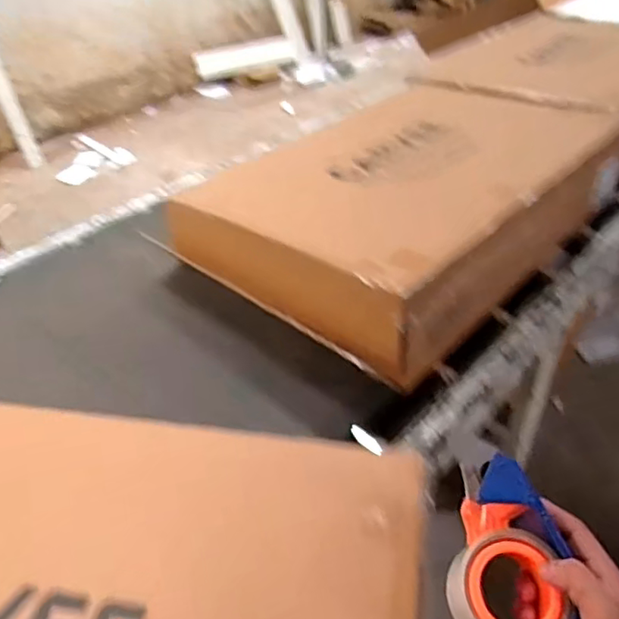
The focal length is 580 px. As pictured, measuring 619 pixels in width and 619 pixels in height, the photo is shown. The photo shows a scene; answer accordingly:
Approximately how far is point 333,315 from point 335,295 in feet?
0.134

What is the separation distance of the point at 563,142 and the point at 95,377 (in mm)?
1093

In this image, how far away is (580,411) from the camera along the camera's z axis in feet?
6.618

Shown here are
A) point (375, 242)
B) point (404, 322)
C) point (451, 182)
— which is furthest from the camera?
point (451, 182)

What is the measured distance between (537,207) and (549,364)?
344 millimetres

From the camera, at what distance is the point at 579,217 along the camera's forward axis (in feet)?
4.177

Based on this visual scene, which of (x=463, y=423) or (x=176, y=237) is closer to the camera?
(x=463, y=423)

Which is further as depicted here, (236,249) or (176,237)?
(176,237)

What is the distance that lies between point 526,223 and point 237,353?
0.605 m

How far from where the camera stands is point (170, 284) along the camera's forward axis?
1.192 metres

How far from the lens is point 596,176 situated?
1233 mm

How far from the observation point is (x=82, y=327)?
1.157 metres

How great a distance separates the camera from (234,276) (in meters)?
1.098

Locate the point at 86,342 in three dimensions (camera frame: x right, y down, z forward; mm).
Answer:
(-433, 63, 1133)

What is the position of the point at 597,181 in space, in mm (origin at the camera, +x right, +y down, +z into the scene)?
(633, -282, 1251)

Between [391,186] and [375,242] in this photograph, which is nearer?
[375,242]

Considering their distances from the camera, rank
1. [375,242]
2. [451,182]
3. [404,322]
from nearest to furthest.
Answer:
[404,322]
[375,242]
[451,182]

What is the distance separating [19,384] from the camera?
1065mm

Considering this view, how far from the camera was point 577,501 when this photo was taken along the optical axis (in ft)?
5.655

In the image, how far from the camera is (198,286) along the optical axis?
47.10 inches

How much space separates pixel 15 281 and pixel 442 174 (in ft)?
3.151

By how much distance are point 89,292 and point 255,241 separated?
412 mm

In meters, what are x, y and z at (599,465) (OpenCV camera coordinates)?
(0.892, 0.479, 1.753)
